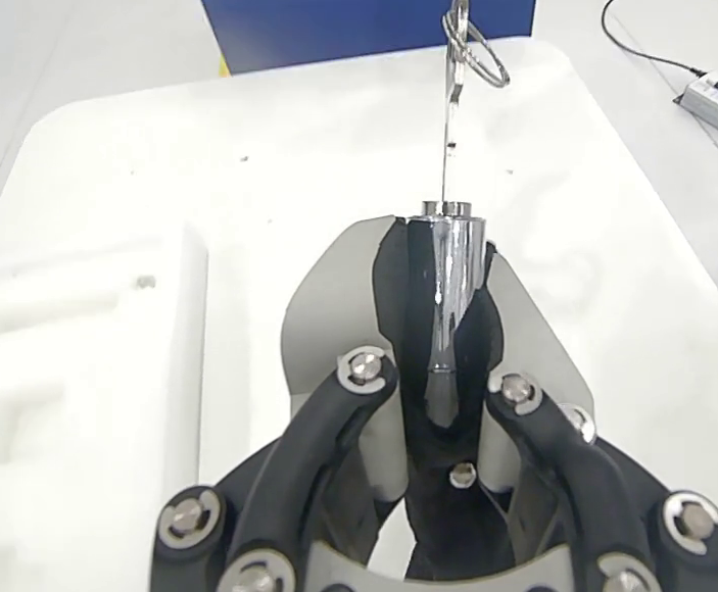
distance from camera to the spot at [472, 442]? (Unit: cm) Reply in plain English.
The estimated depth of the spot at [472, 442] from the camera is 10.2 cm.
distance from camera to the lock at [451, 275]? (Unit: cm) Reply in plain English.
The estimated depth of the lock at [451, 275] from the camera is 10.3 cm.
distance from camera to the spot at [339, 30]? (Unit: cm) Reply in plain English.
The estimated depth of the spot at [339, 30] from the camera is 58.9 cm.
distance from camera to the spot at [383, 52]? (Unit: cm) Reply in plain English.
The estimated depth of the spot at [383, 52] from the camera is 60.9 cm.
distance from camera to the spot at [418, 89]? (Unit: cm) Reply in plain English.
The estimated depth of the spot at [418, 89] from the camera is 51.5 cm.
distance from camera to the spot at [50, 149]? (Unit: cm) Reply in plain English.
The estimated depth of the spot at [50, 149] from the camera is 53.9 cm.
